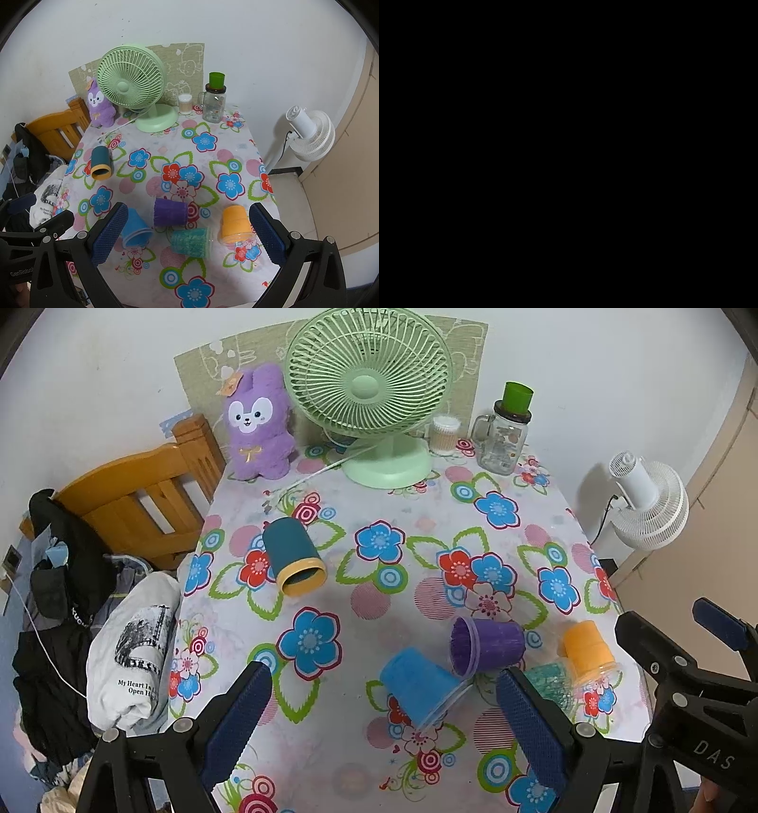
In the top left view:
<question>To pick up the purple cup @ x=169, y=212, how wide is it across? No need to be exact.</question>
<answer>3 inches.</answer>
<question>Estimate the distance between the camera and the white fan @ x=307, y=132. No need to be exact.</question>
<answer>20 inches.</answer>
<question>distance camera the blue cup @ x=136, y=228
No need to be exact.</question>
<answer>10 inches.</answer>
